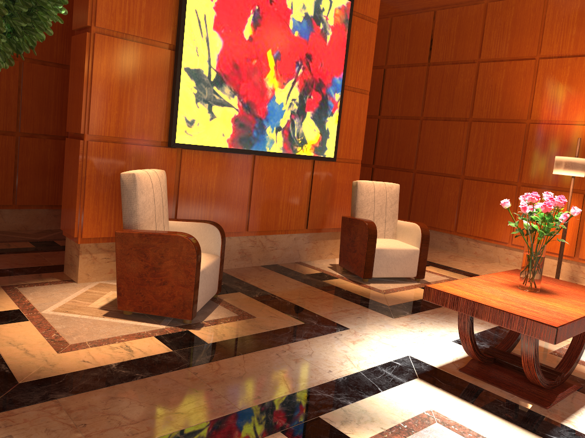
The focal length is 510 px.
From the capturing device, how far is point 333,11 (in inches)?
205

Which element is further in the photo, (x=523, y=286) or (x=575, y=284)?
(x=575, y=284)

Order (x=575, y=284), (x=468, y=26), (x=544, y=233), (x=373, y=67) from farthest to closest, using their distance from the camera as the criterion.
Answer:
(x=373, y=67) > (x=468, y=26) > (x=575, y=284) > (x=544, y=233)

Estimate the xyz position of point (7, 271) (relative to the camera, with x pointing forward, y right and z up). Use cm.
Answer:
(410, -231, -59)

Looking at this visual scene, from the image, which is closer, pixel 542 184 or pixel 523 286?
pixel 523 286

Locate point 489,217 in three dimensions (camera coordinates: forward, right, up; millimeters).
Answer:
(6786, 2638, -252)

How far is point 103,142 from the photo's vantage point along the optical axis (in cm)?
390

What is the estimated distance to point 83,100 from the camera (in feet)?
12.5

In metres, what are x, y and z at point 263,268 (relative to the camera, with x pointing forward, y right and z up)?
(5.06, -0.29, -0.70)

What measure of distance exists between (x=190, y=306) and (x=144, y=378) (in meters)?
0.77

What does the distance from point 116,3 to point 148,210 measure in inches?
64.3

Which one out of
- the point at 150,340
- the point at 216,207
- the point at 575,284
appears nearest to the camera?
the point at 150,340

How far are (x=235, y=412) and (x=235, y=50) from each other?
125 inches

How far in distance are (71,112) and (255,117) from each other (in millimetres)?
1584

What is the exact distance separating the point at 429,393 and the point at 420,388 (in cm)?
6

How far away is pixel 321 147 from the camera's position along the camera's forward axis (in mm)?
5370

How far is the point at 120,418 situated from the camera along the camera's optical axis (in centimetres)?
217

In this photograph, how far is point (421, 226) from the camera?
16.9 ft

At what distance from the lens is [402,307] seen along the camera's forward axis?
4.23m

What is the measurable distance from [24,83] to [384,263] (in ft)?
14.0

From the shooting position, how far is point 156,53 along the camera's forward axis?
4.09 metres

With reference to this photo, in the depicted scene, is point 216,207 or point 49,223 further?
point 49,223

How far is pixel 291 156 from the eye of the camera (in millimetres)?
5099
